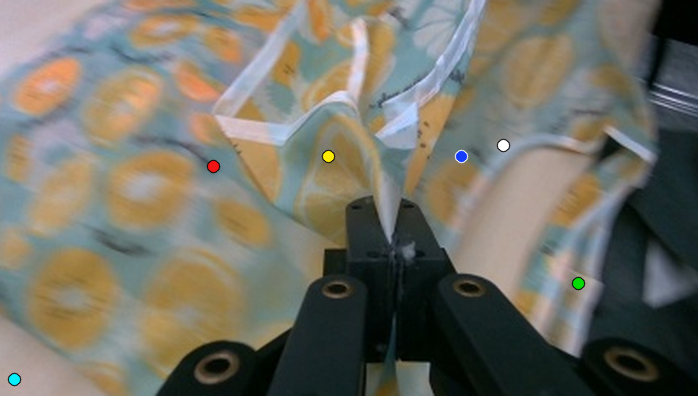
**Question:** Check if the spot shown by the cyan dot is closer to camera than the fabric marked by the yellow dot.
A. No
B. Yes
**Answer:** A.

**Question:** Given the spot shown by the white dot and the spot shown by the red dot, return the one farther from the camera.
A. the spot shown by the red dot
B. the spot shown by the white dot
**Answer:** B.

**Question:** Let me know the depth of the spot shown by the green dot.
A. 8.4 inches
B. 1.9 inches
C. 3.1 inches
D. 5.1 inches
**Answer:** A.

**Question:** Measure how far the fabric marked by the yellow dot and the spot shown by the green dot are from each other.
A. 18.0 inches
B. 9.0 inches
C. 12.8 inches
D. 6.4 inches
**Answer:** D.

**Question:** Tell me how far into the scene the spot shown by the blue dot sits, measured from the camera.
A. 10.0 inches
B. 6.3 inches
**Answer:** A.

